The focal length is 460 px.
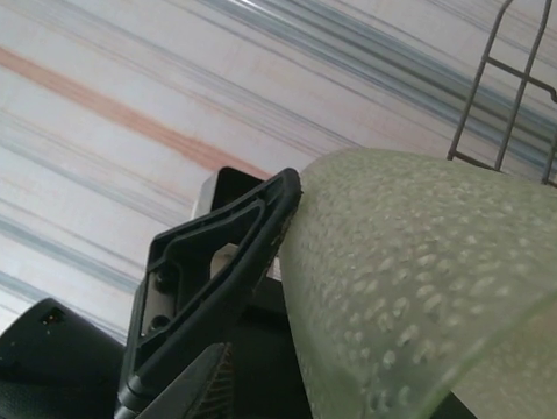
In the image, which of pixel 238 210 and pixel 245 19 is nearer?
pixel 238 210

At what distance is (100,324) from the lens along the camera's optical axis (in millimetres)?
691

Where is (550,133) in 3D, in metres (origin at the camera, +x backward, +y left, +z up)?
(-0.679, -0.419, 0.117)

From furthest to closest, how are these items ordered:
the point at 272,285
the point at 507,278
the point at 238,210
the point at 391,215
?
the point at 272,285 > the point at 238,210 > the point at 391,215 > the point at 507,278

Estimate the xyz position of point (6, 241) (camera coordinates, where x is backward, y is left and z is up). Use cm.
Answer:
(-69.8, 40.2, -4.8)

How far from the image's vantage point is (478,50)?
0.595 metres

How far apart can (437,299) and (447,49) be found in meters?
0.642

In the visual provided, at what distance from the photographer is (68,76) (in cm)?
71.5

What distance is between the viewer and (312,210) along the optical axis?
12.8 cm

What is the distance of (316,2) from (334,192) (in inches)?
24.57

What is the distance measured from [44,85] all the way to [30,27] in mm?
93

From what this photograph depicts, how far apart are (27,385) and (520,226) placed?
0.234 metres

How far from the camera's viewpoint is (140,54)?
0.719 meters

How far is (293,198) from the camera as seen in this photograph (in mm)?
136

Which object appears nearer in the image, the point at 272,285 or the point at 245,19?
the point at 272,285

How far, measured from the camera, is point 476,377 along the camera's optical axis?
0.141m

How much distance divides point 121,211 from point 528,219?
0.692 metres

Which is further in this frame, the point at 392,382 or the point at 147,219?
the point at 147,219

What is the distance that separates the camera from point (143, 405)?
15.4cm

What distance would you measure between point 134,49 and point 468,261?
743 millimetres

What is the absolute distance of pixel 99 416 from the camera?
226 millimetres

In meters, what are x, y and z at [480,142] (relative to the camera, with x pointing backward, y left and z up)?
(-0.710, -0.322, 0.106)

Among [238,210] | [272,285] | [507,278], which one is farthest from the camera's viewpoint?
[272,285]
